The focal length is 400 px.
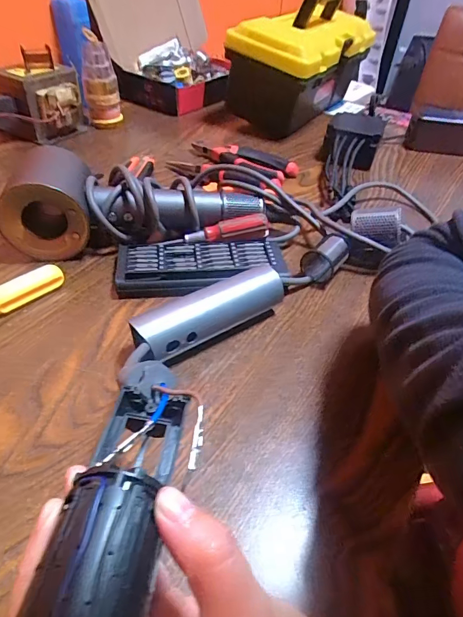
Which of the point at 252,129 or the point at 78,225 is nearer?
the point at 78,225

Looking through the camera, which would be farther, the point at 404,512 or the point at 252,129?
the point at 252,129

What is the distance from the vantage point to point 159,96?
2.295 ft

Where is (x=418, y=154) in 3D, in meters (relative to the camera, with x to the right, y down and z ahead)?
(0.284, -0.232, 0.619)

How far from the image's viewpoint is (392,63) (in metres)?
1.372

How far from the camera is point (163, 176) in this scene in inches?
21.32

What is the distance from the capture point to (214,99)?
2.352 ft

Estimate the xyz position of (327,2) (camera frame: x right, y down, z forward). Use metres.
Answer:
(0.143, -0.451, 0.620)

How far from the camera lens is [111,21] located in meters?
0.875

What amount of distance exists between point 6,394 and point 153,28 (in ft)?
3.187

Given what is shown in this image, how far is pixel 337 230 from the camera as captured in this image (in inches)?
15.55

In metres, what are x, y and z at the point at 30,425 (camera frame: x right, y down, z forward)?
(-0.131, 0.077, 0.262)

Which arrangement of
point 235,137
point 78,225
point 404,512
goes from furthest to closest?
point 235,137 → point 78,225 → point 404,512

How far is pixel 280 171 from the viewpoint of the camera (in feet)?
1.737

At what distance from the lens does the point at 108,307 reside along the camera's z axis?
1.149 ft

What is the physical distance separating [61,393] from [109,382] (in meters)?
0.033

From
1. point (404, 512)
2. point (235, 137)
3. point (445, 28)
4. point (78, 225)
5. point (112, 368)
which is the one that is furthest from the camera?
point (445, 28)

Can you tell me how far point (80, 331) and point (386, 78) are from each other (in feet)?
4.830

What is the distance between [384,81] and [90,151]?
118.5 cm

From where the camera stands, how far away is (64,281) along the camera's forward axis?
1.185ft

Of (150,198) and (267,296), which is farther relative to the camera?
(150,198)

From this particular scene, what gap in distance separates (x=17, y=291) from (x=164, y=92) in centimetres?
50.3

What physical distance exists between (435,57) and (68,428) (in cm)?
123.9
